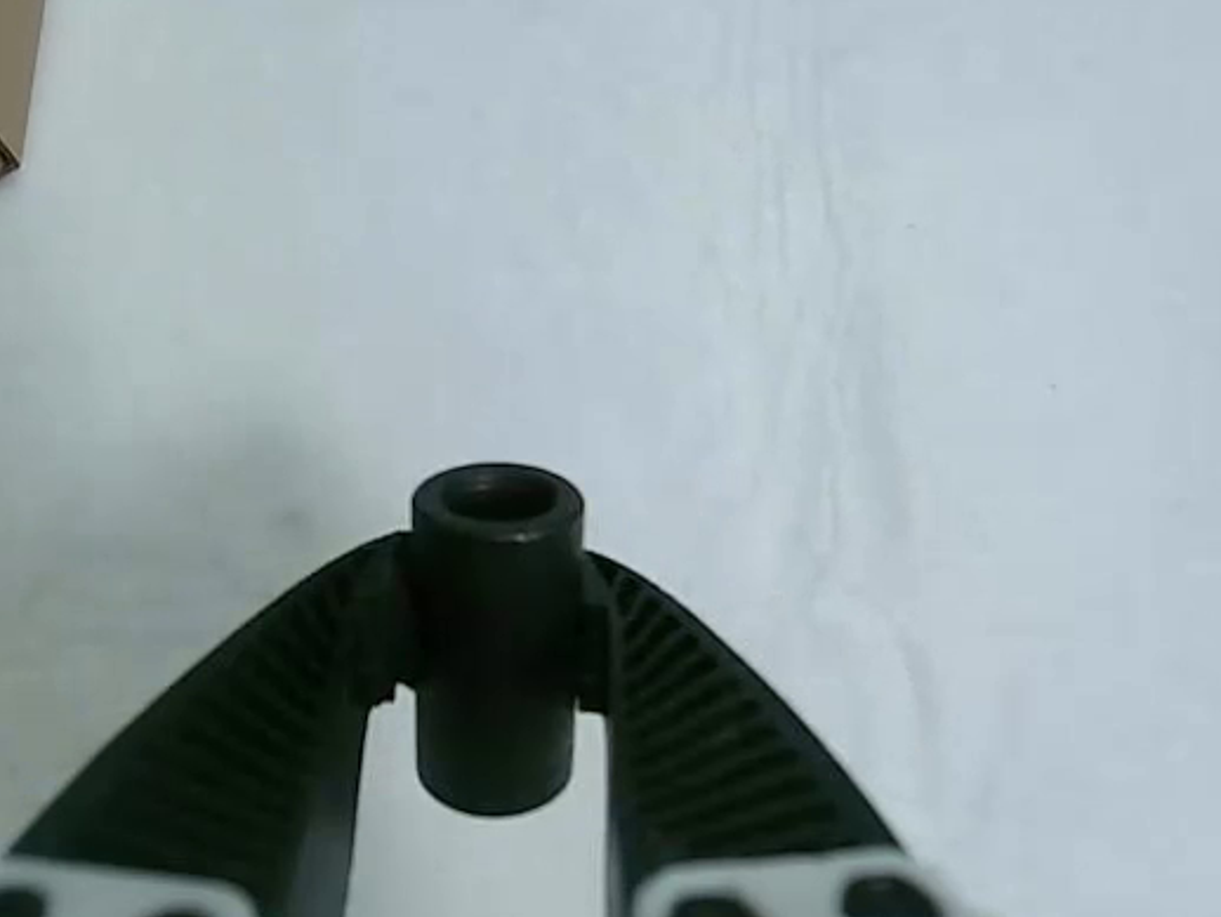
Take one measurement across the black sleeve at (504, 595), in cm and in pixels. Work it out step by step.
Actual size ≈ 4.3 cm
Opposite edges: (499, 465), (514, 813)
Size in the image = √((514 − 499)² + (813 − 465)²) = 348 px
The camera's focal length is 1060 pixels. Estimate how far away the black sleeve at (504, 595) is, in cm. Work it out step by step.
Depth = focal length × actual size ÷ size in the image = 1060 × 4.3 ÷ 348 = 13.1 cm
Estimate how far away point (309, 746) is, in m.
0.10
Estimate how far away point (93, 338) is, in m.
0.19
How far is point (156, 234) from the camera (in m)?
0.20
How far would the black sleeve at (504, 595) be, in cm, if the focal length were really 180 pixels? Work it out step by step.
Depth = focal length × actual size ÷ size in the image = 180 × 4.3 ÷ 348 = 2.2 cm
